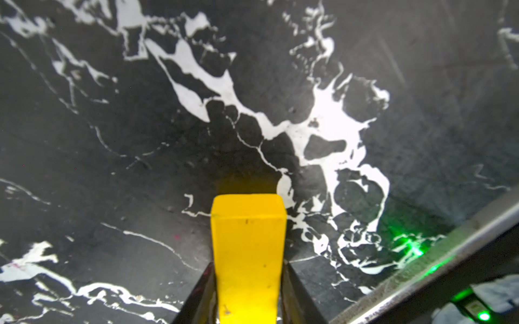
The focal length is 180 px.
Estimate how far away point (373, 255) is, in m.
0.101
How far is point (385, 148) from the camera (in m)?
0.077
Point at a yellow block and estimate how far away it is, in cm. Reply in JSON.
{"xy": [247, 217], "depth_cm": 6.9}
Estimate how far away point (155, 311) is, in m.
0.113
